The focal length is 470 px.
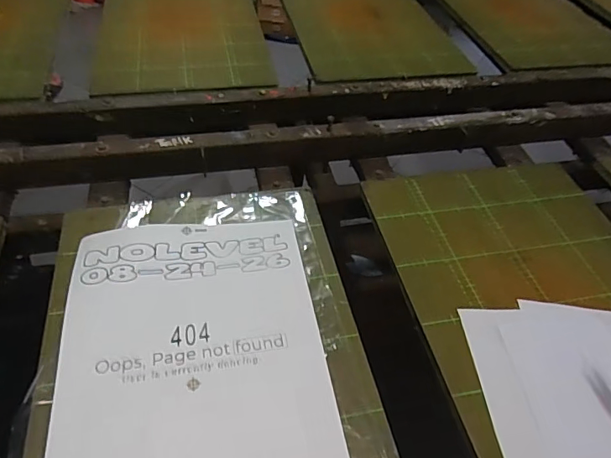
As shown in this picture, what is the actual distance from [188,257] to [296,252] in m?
0.159

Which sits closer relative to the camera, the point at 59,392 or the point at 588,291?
the point at 59,392

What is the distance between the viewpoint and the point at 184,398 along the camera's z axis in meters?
0.559

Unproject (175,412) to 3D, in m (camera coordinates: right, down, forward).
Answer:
(-0.151, 0.214, 0.551)

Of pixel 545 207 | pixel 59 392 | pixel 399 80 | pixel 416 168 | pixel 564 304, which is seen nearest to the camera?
pixel 59 392

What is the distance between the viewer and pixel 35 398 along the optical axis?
538 millimetres

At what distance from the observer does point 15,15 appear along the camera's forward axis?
1.141 m

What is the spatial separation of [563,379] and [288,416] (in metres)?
0.348

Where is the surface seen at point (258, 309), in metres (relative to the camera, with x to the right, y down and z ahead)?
(-0.064, 0.109, 0.644)

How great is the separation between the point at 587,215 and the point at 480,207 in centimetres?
16.9

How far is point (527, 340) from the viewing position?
62.4 centimetres

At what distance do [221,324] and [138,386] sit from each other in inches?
4.85

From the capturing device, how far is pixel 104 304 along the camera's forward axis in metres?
0.618

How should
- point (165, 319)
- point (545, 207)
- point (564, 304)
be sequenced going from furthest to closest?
1. point (545, 207)
2. point (564, 304)
3. point (165, 319)

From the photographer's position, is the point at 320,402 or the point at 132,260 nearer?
the point at 320,402

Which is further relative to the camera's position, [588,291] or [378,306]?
[378,306]

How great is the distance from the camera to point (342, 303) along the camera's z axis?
0.653 metres

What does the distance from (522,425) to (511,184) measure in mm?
447

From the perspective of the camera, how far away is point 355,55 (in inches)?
44.42

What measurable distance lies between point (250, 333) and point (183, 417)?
127mm

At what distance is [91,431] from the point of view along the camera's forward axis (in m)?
0.523

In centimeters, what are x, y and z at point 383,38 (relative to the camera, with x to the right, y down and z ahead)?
(20.1, -49.0, 121.3)

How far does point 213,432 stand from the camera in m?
0.548
